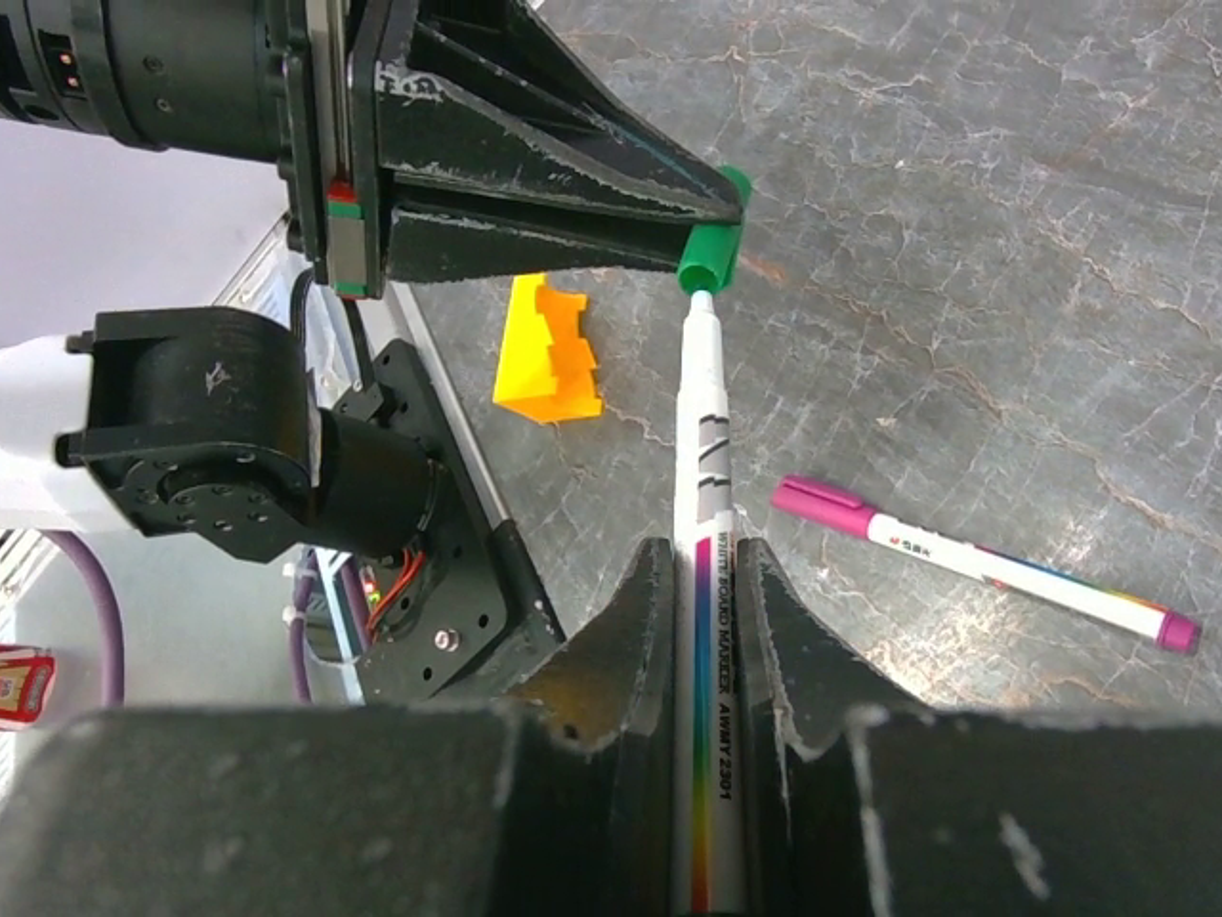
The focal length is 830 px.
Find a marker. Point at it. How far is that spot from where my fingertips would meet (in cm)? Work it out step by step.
Where the fingertips would meet: at (713, 556), depth ≈ 14.9 cm
Marker: at (816, 501), depth ≈ 29.2 cm
Ahead = object depth - fingertip depth = 29.2 - 14.9 = 14.3 cm
Right of the fingertips ≈ 3.5 cm
Down from the fingertips ≈ -0.3 cm
Total distance = √(ahead² + right² + down²) = √(14.3² + 3.5² + (-0.3)²) = 14.7 cm
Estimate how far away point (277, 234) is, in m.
0.60
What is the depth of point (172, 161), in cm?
54.2
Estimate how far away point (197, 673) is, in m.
0.50
